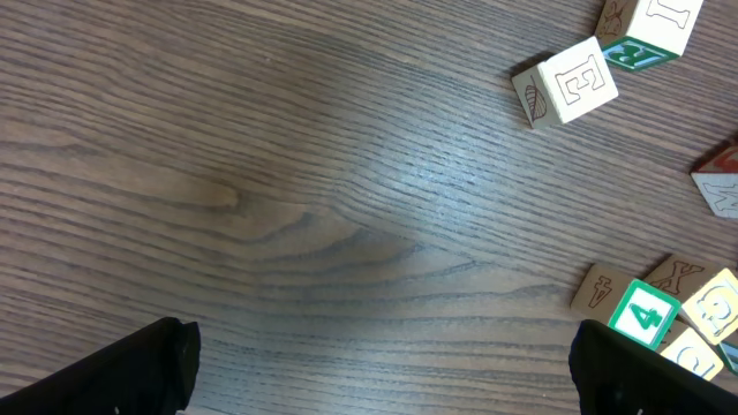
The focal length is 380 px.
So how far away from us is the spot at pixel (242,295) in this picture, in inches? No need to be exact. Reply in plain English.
From the lens, the spot at pixel (242,295) is about 8 inches away.

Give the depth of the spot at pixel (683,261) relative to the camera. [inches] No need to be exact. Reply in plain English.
The z-distance from the camera to the spot at pixel (683,261) is 8 inches.

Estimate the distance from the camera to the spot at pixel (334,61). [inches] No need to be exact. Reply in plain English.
Seen from the camera, the spot at pixel (334,61) lies at a depth of 8 inches.

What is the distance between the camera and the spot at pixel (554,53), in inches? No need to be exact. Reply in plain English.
The spot at pixel (554,53) appears at a camera distance of 8 inches.

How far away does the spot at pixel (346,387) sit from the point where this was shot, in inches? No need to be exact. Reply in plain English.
By my estimate, the spot at pixel (346,387) is 8 inches from the camera.

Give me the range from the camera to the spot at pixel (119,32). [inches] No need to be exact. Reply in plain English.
The camera is separated from the spot at pixel (119,32) by 7 inches.

